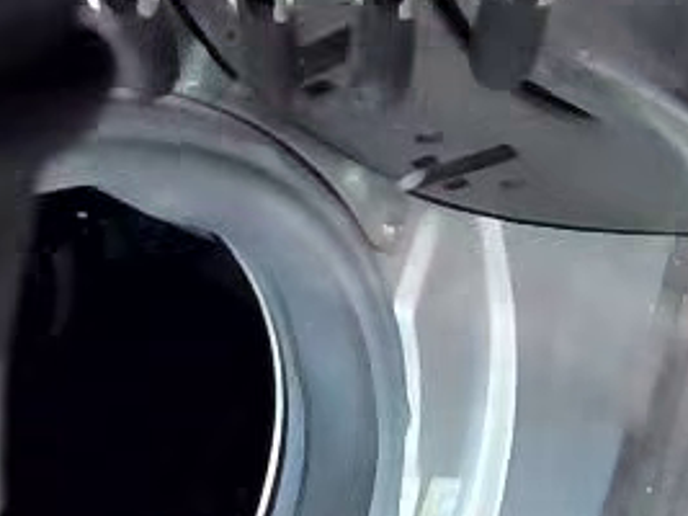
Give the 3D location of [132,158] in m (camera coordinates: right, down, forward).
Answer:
(-0.068, -0.032, 0.262)

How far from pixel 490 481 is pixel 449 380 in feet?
0.213

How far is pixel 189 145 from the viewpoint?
265mm

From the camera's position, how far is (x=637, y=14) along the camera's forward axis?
0.200 metres

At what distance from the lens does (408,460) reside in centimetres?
35.6

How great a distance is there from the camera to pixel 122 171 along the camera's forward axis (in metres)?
0.266

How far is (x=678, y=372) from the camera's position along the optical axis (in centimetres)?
52.5

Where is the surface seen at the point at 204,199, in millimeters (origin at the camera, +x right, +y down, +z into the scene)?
(-50, -21, 291)

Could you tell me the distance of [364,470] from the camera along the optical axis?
349 mm

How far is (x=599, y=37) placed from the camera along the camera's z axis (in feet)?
0.661

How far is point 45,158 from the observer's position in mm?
65

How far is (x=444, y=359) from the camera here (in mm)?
359

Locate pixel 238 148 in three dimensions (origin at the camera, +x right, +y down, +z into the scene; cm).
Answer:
(-3.6, -3.7, 27.6)
